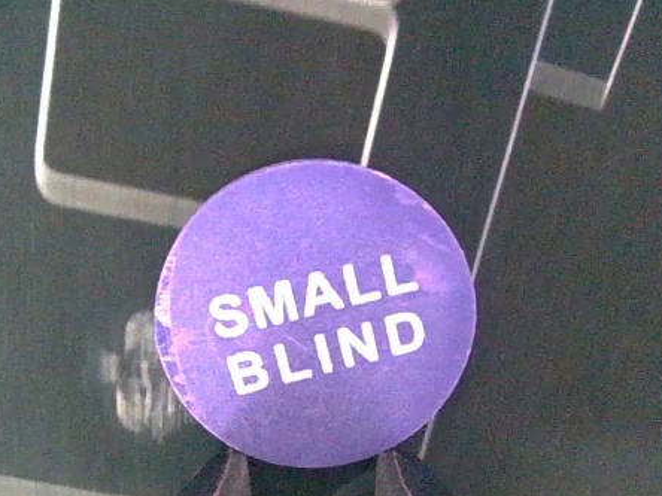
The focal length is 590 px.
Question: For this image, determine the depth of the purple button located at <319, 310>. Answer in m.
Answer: 0.082 m

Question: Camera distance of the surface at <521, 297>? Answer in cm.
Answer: 9.1 cm

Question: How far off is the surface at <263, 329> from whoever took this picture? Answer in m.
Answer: 0.081 m

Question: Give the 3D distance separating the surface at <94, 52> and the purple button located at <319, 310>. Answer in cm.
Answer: 4.7 cm

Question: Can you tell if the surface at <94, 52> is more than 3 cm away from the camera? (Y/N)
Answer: Y

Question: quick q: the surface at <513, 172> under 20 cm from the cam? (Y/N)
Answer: Y

